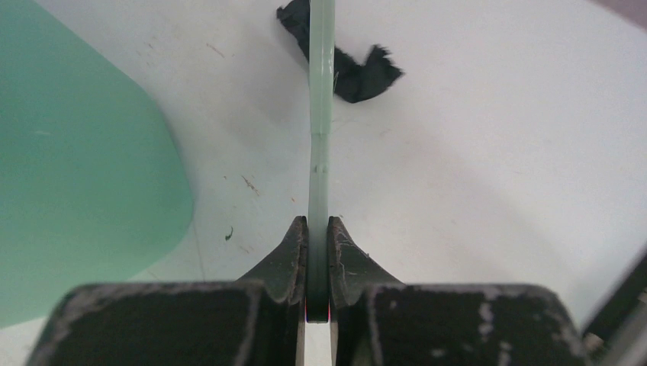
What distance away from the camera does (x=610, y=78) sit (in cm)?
27.0

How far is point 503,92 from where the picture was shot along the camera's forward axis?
0.911 feet

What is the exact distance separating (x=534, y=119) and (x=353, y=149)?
0.15 metres

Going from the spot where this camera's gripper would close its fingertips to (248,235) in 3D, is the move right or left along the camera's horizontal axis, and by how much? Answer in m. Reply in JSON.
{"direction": "left", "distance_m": 0.065}

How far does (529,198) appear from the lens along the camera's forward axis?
26.1 cm

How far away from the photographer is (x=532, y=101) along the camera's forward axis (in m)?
0.27

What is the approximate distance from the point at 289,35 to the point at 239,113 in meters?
0.09

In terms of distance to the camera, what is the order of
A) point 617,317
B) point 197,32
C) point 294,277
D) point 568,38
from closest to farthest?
1. point 294,277
2. point 617,317
3. point 568,38
4. point 197,32

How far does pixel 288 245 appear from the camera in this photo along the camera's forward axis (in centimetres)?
10.4

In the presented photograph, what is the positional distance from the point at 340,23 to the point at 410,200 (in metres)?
0.18

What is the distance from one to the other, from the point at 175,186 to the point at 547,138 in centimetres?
31.7

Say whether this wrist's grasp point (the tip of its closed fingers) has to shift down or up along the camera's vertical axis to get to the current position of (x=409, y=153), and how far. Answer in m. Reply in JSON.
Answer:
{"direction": "up", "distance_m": 0.044}

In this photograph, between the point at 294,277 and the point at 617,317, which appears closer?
the point at 294,277

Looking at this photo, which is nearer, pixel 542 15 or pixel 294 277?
pixel 294 277

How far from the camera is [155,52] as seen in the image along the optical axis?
1.083 feet

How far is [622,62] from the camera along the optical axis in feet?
0.89

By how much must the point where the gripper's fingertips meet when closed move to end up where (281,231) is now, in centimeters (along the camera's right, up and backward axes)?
(-3.6, -2.3, -13.1)

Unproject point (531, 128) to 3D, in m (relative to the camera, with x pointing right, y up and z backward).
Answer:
(0.171, 0.046, -0.270)

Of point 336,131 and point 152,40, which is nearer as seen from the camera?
point 336,131

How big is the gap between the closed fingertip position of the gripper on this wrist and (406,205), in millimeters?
140

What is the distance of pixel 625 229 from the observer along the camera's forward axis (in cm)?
24.9

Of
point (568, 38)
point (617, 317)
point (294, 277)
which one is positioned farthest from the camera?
point (568, 38)

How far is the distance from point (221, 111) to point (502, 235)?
0.874ft

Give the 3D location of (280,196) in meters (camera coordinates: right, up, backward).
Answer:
(-0.039, -0.011, -0.286)

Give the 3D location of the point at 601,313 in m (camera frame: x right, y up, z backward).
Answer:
(0.206, -0.096, -0.243)

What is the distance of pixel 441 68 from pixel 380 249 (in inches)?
6.59

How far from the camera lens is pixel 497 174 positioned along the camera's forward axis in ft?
0.88
